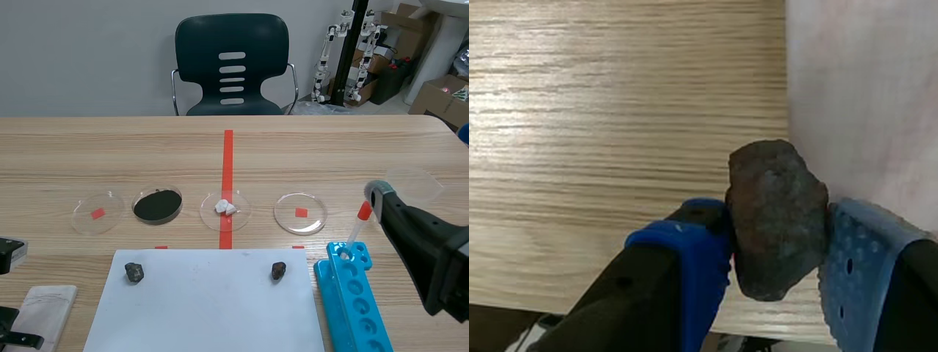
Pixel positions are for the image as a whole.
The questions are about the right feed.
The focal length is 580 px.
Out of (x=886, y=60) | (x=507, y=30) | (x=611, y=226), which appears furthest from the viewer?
(x=611, y=226)

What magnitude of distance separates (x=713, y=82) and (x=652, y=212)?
0.04 m

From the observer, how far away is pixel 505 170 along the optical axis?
149mm

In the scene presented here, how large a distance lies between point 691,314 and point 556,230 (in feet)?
0.18

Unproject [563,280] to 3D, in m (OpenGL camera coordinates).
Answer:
(-0.041, -0.030, -0.168)

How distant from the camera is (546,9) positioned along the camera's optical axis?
12.2 centimetres

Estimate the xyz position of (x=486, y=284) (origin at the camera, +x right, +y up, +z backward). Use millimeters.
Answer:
(-67, -33, -177)

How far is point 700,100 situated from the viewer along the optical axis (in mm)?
126

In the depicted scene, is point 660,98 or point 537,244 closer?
point 660,98

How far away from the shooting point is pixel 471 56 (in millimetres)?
132

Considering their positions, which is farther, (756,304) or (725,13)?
(756,304)

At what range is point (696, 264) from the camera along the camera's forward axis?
115 millimetres

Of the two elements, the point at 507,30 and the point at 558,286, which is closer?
the point at 507,30

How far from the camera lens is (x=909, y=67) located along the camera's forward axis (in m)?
0.10

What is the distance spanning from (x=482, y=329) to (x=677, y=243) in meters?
0.58

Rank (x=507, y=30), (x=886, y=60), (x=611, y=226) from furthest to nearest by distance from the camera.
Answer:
(x=611, y=226)
(x=507, y=30)
(x=886, y=60)

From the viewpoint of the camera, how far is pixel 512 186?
152 mm

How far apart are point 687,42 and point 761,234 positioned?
1.70 inches

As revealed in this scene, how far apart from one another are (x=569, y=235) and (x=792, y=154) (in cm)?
6.8

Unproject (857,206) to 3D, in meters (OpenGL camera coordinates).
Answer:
(0.032, -0.006, -0.121)

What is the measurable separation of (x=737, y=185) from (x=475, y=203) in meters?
0.08

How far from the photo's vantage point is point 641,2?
0.12 m

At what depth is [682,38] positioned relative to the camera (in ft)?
0.39
